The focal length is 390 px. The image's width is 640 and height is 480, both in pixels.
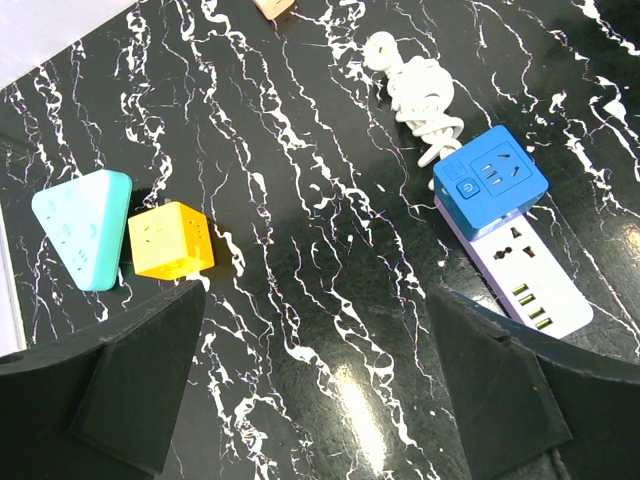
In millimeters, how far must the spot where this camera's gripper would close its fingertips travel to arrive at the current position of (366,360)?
236

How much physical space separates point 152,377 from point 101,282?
1.253ft

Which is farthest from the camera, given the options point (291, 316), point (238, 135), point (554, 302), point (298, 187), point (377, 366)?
point (238, 135)

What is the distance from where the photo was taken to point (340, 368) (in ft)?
1.206

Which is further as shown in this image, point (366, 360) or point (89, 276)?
point (89, 276)

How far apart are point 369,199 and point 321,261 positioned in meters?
0.079

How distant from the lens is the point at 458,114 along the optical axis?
388 millimetres

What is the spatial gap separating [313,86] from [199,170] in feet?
0.532

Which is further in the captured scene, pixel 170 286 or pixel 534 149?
pixel 170 286

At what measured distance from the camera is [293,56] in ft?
1.483

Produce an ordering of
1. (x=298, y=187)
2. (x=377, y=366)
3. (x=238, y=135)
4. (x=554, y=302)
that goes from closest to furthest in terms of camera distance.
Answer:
1. (x=554, y=302)
2. (x=377, y=366)
3. (x=298, y=187)
4. (x=238, y=135)

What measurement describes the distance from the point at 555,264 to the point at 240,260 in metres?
0.294

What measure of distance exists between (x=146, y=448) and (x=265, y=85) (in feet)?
1.395

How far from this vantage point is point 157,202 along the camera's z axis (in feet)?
1.504

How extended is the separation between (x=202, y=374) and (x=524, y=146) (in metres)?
0.389

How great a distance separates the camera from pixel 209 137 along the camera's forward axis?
458mm

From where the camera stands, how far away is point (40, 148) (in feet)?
1.728

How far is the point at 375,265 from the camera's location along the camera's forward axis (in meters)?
0.379

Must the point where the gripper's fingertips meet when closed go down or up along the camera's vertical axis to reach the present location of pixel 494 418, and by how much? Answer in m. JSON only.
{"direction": "down", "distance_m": 0.024}

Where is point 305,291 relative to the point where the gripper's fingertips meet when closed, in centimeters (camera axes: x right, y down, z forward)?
(-1.4, 2.9, 24.2)

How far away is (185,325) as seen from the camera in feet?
0.426

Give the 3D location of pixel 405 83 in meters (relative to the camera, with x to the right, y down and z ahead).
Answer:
(0.078, -0.148, 0.359)

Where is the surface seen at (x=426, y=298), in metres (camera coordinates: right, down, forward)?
(0.097, 0.051, 0.360)

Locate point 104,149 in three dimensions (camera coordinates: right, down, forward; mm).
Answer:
(-278, -121, 496)

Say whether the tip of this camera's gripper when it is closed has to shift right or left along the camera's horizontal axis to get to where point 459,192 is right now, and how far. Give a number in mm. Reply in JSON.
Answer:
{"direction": "right", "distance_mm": 102}

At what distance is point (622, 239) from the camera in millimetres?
329

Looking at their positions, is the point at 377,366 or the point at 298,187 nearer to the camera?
the point at 377,366
